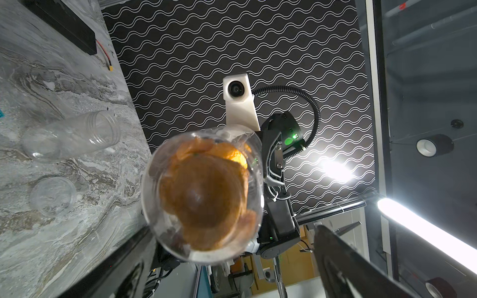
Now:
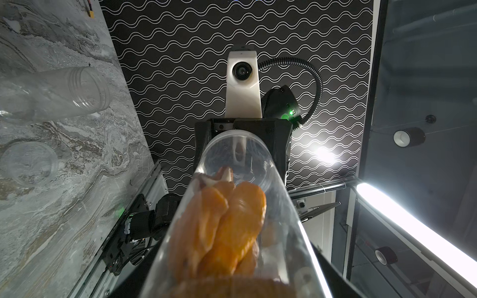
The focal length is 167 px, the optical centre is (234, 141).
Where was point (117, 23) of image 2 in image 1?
[132, 72]
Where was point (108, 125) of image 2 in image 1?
[122, 159]
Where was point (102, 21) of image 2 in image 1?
[119, 72]
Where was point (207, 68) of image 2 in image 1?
[210, 99]
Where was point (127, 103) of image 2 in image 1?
[140, 138]
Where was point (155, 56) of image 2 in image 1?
[164, 95]
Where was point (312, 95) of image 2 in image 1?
[313, 113]
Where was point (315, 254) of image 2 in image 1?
moved
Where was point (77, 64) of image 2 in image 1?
[97, 109]
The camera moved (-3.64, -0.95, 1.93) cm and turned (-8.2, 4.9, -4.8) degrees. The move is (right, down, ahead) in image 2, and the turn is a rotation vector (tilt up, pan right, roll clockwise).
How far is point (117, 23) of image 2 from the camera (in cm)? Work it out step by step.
Match in image 1: (132, 72)
Lens distortion: small, but non-square pixels can throw off triangulation
Depth ≈ 55.1 cm
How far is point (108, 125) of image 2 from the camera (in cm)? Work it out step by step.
Match in image 1: (122, 159)
Lens distortion: small
Corrected for the turn = (122, 159) rotated by (8.2, -4.9, 4.8) degrees = (100, 125)
Disparity in x = 100 - 108 = -8 px, too small to triangulate
Depth ≈ 44.6 cm
